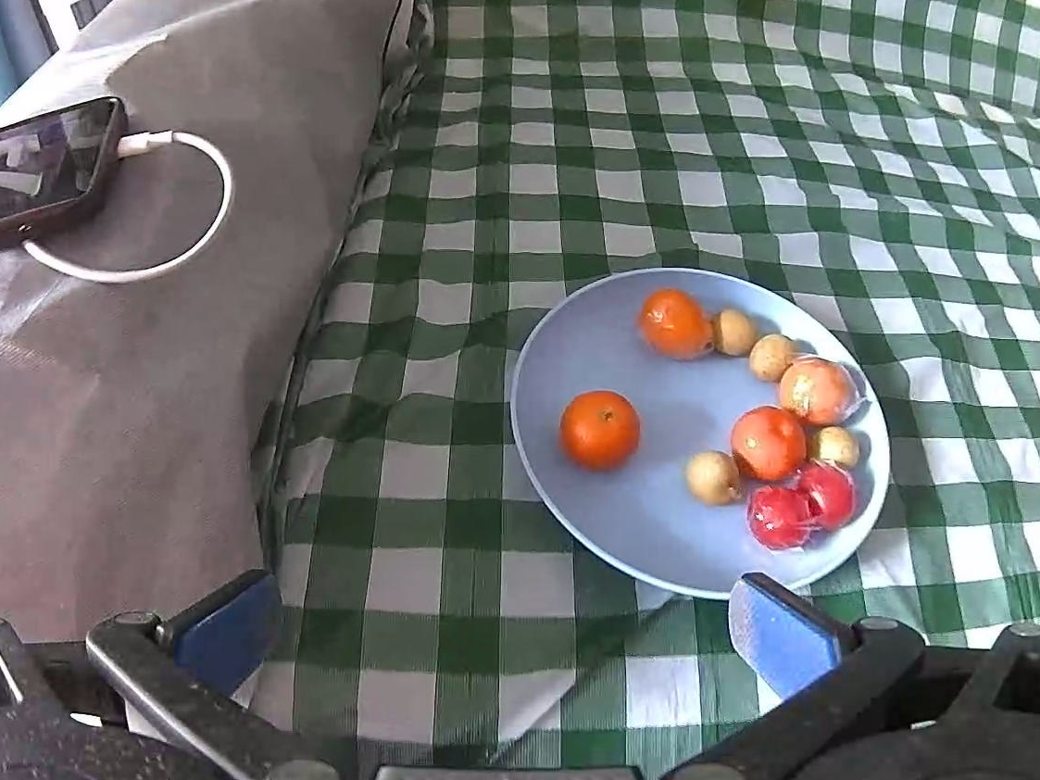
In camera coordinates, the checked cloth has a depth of 55.5 cm.
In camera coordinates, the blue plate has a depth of 31.7 cm.
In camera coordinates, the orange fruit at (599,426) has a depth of 31.7 cm.
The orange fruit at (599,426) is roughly 3.8 cm across.
